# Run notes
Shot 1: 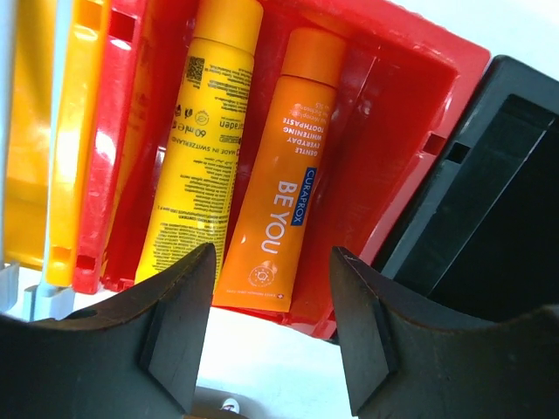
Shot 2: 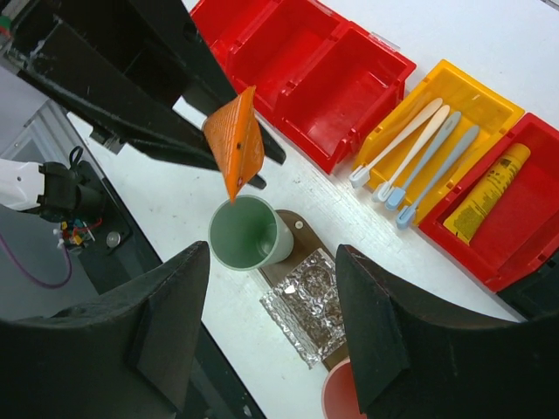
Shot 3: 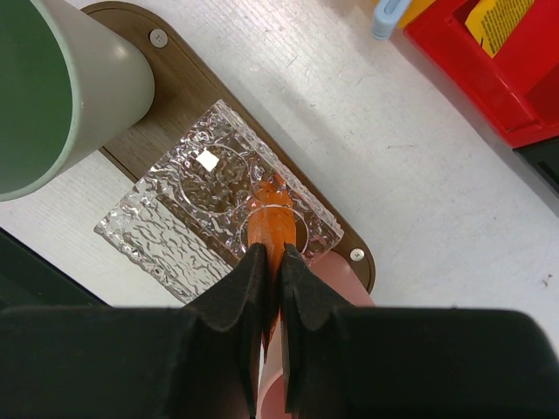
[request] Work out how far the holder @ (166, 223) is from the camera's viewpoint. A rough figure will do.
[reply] About 186 mm.
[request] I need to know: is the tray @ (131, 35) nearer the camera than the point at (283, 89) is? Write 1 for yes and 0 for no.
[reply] 1
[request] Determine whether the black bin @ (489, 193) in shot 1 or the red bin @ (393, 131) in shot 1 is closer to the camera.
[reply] The red bin.
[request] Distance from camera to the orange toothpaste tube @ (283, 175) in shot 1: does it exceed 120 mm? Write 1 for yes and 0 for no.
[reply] 1
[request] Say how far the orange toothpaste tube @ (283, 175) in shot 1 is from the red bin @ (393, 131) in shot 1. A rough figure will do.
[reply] About 54 mm.
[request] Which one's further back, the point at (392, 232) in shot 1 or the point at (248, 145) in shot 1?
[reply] The point at (248, 145) in shot 1.
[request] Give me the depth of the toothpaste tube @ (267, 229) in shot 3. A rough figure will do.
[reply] About 160 mm.
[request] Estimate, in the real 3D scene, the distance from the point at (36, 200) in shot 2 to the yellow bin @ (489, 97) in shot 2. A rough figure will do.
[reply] About 638 mm.
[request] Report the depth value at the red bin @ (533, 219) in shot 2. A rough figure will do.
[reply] About 443 mm.
